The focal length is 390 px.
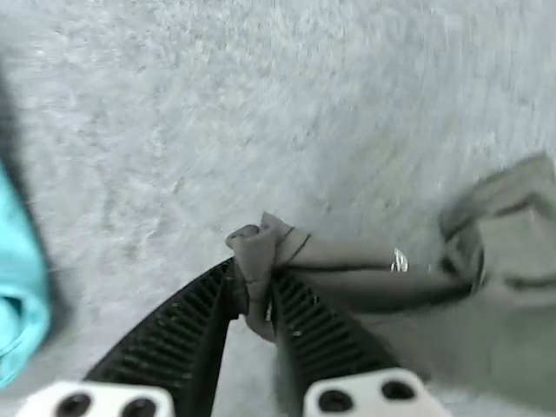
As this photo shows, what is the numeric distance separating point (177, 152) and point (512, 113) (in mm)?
253

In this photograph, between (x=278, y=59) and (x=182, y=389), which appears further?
(x=278, y=59)

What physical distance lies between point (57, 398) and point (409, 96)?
11.41 inches

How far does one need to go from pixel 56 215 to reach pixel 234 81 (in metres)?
0.153

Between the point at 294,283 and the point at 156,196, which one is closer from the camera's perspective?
the point at 294,283

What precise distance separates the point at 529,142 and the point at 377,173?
12.1cm

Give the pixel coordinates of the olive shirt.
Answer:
(417,305)

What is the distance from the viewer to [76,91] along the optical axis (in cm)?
26.9

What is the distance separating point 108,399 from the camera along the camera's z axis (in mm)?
71

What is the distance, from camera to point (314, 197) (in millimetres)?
286

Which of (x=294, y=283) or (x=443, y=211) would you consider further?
(x=443, y=211)

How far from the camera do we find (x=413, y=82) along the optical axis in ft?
0.971

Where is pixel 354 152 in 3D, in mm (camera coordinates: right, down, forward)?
(63, -38, 290)

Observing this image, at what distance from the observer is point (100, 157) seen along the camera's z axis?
27.1 centimetres

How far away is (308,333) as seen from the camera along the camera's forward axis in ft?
0.308

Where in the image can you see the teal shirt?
[17,287]

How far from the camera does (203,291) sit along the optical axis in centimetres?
11.2

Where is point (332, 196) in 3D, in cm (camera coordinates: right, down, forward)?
(4.7, -0.5, 28.8)

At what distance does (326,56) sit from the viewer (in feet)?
0.945
